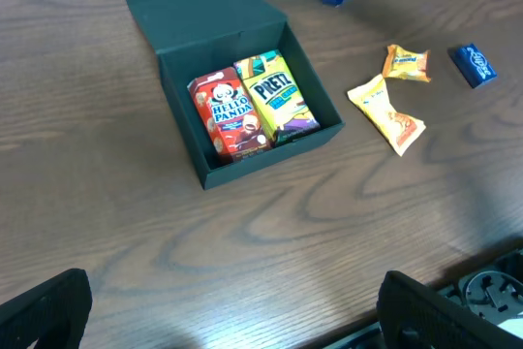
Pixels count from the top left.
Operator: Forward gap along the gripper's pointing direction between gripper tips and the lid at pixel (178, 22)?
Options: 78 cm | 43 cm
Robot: 43 cm
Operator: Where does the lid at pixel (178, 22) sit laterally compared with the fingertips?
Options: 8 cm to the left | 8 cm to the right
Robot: 8 cm to the left
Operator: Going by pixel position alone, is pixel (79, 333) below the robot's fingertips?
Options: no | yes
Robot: yes
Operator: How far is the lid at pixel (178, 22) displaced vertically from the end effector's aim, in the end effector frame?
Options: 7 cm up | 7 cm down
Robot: 7 cm up
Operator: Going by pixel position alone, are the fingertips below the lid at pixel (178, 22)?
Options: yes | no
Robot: yes
